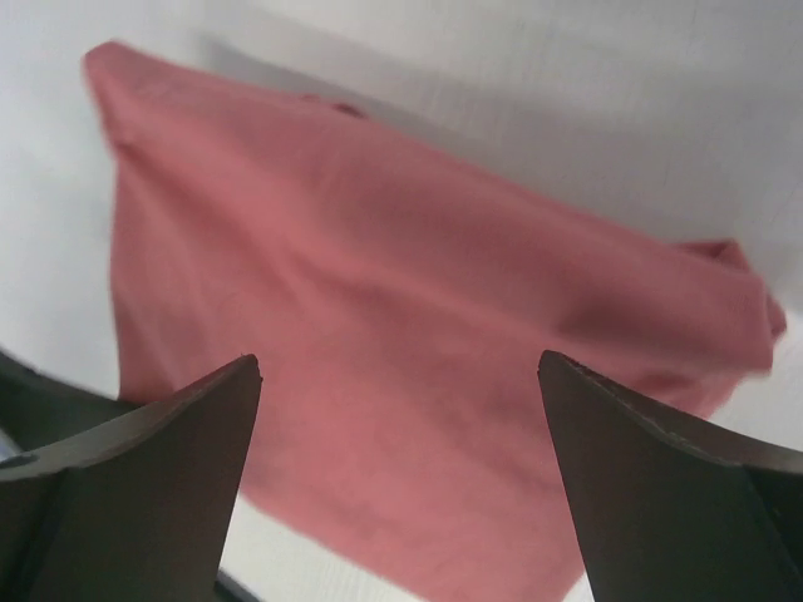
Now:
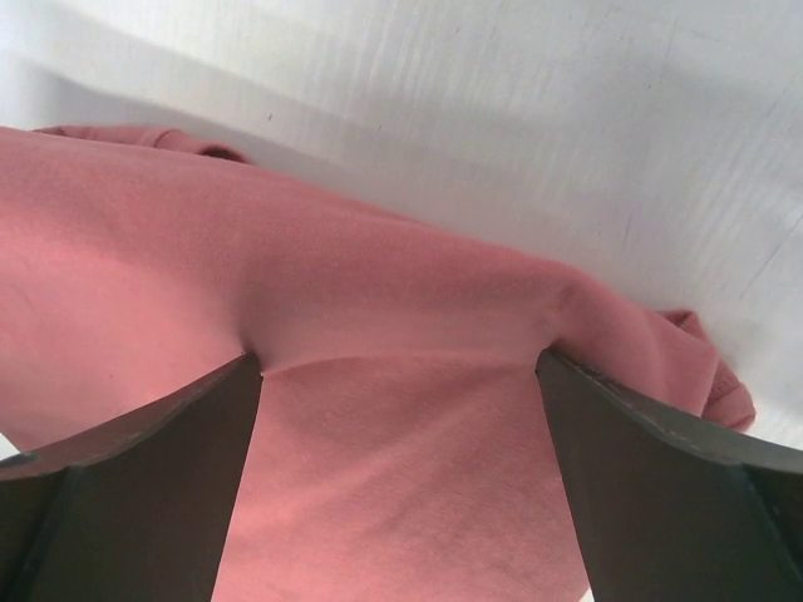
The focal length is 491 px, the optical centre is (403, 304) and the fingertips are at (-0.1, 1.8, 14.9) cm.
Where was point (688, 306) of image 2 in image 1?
[728, 234]
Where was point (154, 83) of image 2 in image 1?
[303, 55]
